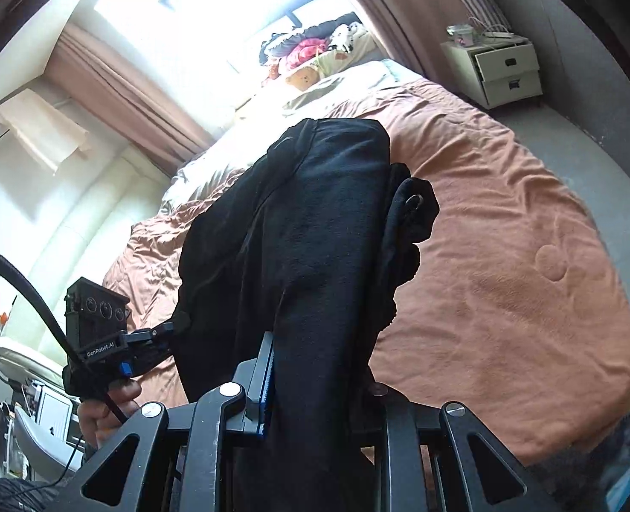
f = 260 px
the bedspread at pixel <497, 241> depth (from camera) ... 26.4 cm.
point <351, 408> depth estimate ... 7.9 cm.
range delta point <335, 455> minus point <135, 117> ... -107.0 cm.
